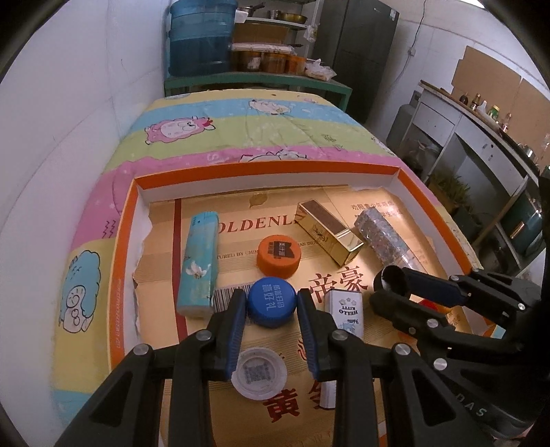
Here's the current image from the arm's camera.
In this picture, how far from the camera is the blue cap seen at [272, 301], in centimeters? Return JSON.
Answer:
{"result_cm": 11.8}
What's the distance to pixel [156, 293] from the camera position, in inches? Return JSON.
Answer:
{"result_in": 4.7}
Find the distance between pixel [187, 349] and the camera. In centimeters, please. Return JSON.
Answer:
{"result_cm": 6.8}
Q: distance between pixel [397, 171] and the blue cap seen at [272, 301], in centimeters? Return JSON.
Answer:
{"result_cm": 23.1}
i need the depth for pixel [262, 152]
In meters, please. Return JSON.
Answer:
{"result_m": 0.249}
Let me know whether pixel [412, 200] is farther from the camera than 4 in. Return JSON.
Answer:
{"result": true}
